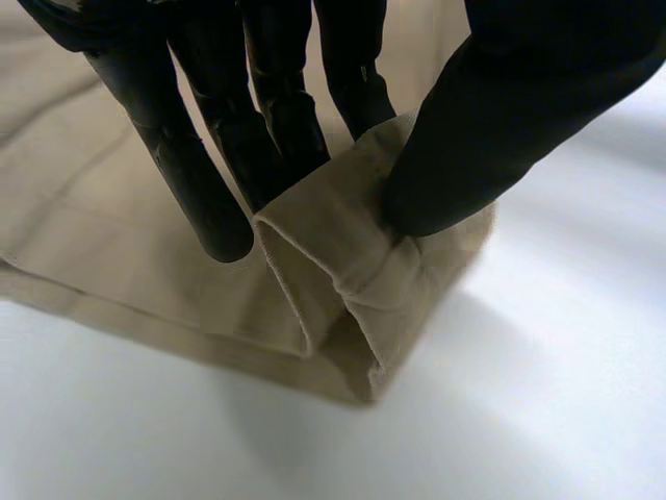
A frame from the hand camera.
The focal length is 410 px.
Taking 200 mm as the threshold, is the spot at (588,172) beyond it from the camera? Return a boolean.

True

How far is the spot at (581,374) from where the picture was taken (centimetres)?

Around 25.6 cm

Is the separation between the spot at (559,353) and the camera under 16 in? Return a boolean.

True

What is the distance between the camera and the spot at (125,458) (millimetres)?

Around 226 mm

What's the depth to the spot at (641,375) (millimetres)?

Around 255 mm

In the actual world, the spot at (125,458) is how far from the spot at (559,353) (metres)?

Around 0.269 m

